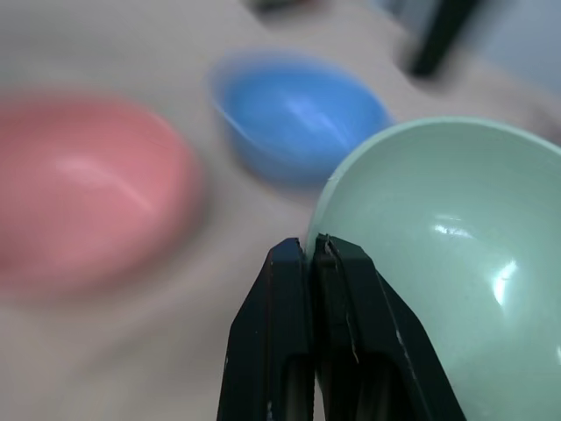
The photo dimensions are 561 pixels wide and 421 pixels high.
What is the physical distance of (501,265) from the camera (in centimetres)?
14.5

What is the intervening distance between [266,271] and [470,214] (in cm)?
11.2

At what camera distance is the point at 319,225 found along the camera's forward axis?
0.095 m

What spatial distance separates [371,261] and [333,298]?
0.013 meters

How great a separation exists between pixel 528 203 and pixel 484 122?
0.041 m

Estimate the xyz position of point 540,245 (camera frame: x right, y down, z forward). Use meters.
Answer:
(0.111, 0.015, 0.142)

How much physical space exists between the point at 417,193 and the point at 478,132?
0.032 metres

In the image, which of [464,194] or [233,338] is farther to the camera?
[464,194]

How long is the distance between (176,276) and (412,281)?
143mm

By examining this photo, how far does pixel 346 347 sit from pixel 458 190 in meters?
0.110

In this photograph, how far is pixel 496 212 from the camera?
14.6cm

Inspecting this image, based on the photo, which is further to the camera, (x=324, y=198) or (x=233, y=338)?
(x=324, y=198)

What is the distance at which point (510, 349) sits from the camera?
5.35 inches

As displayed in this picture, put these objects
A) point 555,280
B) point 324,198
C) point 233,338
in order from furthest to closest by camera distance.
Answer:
point 555,280, point 324,198, point 233,338

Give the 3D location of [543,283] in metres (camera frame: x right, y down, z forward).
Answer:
(0.111, 0.031, 0.140)

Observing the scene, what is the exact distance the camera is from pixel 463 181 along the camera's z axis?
14.3 cm

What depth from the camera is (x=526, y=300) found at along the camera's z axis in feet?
0.461

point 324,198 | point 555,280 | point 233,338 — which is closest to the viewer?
point 233,338

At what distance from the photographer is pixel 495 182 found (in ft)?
0.465

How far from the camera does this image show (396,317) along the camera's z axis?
63 mm

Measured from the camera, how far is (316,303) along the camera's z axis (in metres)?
0.074

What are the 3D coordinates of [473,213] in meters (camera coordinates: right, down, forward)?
(0.085, 0.002, 0.147)

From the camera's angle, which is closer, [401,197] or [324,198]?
[324,198]
